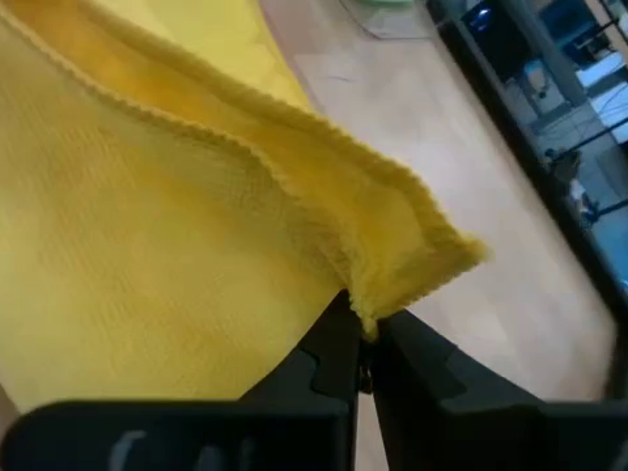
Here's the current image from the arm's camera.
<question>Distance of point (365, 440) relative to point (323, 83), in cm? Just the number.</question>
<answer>20.2</answer>
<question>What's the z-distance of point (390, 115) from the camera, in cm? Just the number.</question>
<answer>30.1</answer>
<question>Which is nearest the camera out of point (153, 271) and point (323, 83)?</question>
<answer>point (153, 271)</answer>
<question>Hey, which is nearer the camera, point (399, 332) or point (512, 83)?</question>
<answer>point (399, 332)</answer>
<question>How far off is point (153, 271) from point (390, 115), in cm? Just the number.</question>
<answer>21.9</answer>
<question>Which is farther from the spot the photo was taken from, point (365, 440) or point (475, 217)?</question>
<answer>point (475, 217)</answer>
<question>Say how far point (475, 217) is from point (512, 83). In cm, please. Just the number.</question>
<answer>294.6</answer>
